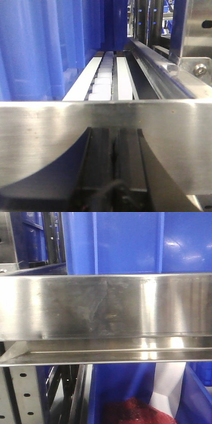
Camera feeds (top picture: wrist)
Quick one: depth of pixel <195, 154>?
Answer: Close to 15.4 cm.
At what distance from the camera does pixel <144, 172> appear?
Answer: The camera is 7.6 cm from pixel <144, 172>.
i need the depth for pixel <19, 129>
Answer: It's about 14.5 cm away.
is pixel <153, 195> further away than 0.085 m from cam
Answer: No.
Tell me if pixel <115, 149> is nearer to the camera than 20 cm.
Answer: Yes.
